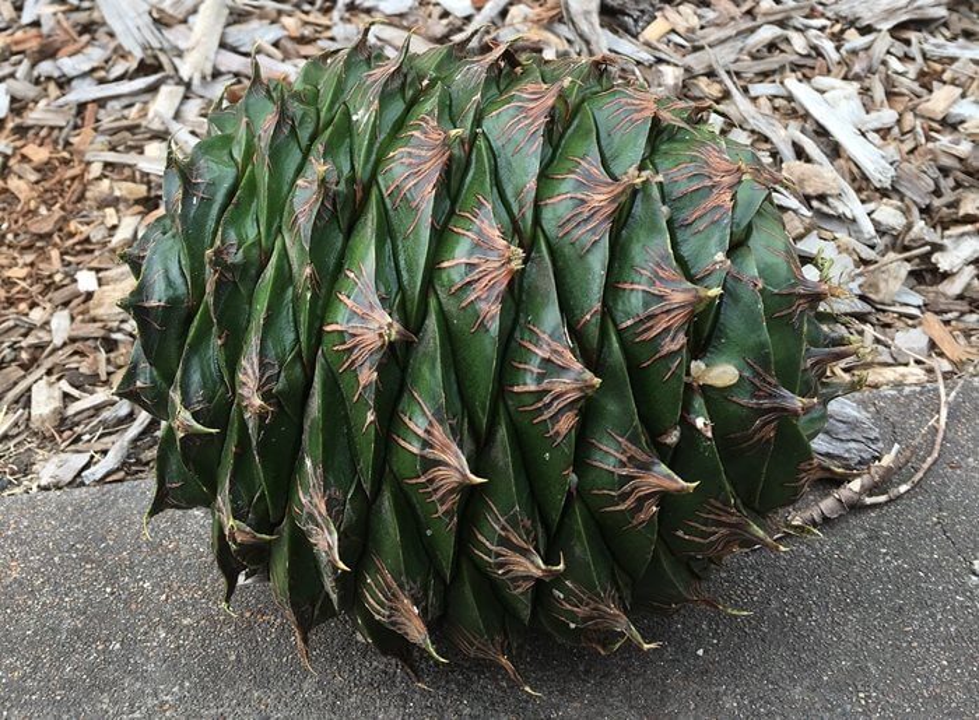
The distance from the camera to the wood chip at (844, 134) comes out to 75 centimeters.
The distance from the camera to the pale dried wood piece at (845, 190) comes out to 72 centimeters.
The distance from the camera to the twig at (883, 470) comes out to 59 centimeters.
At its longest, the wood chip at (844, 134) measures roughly 7 centimeters.
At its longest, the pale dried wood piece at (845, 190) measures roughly 7 centimeters.
